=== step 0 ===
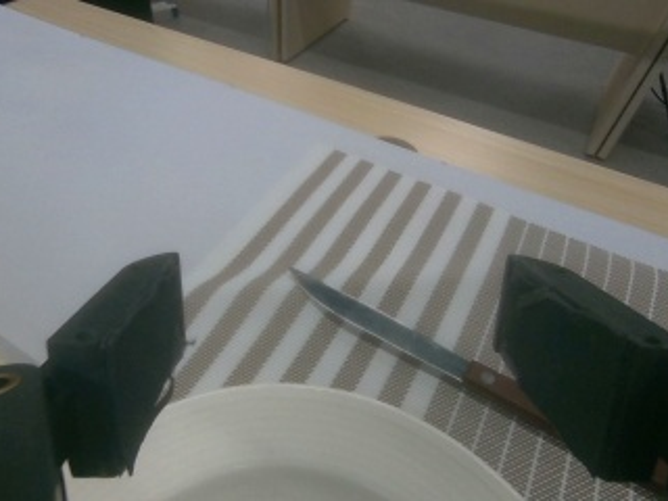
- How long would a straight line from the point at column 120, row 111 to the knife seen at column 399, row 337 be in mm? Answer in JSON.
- {"result_mm": 297}
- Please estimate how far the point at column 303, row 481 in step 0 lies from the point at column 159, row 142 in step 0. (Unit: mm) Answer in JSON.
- {"result_mm": 273}
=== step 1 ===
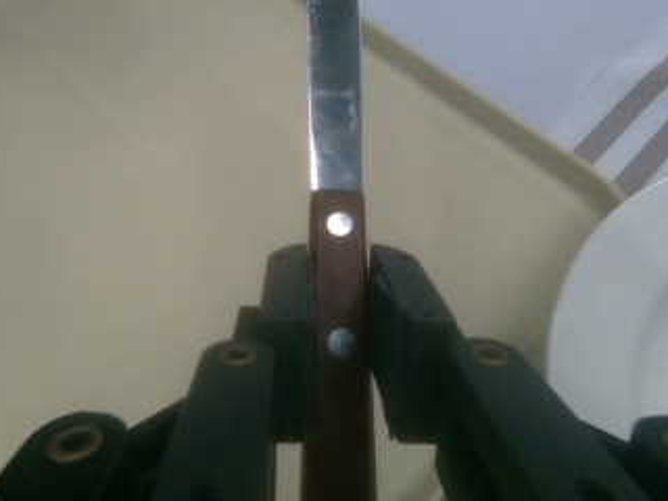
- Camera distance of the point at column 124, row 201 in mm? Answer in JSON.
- {"result_mm": 201}
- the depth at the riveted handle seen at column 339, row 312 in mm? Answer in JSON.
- {"result_mm": 89}
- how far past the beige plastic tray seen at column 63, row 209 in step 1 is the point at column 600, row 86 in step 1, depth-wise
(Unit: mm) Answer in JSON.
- {"result_mm": 47}
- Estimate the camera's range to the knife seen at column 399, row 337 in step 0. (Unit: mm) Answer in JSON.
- {"result_mm": 247}
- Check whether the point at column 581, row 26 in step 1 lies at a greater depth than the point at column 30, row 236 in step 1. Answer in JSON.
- {"result": true}
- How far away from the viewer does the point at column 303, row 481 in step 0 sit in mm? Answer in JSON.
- {"result_mm": 175}
